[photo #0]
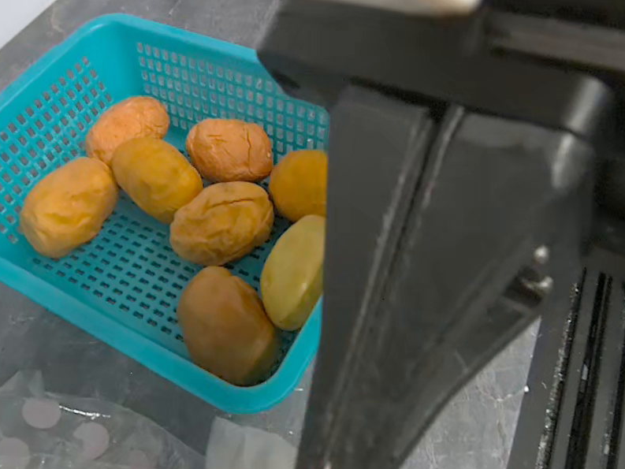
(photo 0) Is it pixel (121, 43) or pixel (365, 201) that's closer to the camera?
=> pixel (365, 201)
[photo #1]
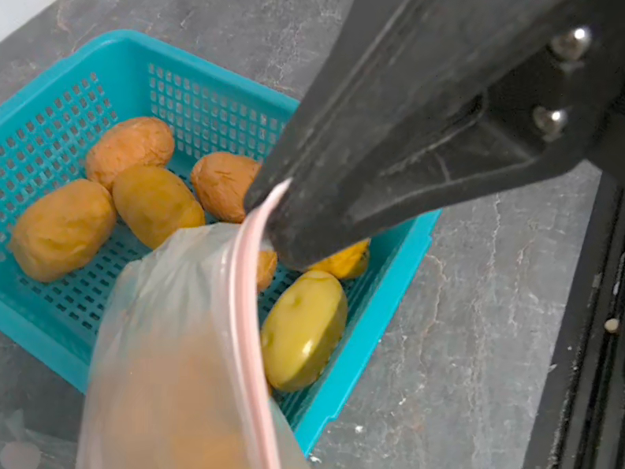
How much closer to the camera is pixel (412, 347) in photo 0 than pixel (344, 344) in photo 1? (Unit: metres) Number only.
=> 0.22
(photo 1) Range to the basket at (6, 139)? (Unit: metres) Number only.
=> 0.43
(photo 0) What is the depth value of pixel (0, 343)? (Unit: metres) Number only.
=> 0.44
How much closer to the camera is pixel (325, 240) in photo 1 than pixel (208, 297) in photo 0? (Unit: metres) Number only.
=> 0.27
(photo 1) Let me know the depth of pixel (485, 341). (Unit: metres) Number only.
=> 0.44
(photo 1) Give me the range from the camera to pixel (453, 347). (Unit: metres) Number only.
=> 0.43
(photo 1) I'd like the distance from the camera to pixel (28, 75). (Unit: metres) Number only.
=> 0.62
